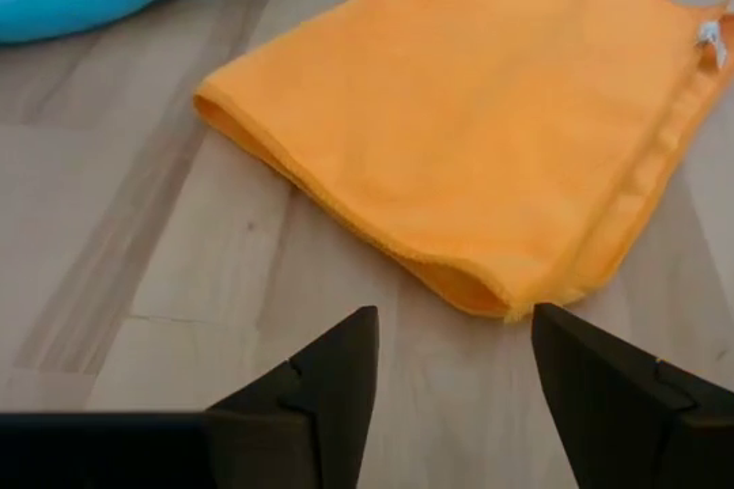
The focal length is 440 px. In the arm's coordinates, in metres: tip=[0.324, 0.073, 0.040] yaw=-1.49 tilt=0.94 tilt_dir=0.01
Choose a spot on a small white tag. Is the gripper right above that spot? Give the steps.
Small white tag: at (711, 31)
Going straight down, the gripper lands at: (427, 384)
Error right in the picture ≈ 0.186 m
Error up in the picture ≈ 0.228 m
Picture right, in the arm's axes = (cos(yaw), sin(yaw)) = (cos(-1.49), sin(-1.49)) = (0.081, -0.997)
Picture up, in the arm's axes = (-sin(yaw), cos(yaw)) = (0.997, 0.081)
Move = error right · picture right + error up · picture up = 0.186 · (0.081, -0.997) + 0.228 · (0.997, 0.081) = (0.242, -0.167) m
New position = tip + move = (0.324, 0.073) + (0.242, -0.167) = (0.566, -0.094) m
Distance to move = √(0.242² + (-0.167)²) = 0.294 m
Lined up (within 0.02 m)? 0.294 ≥ 0.02, so no
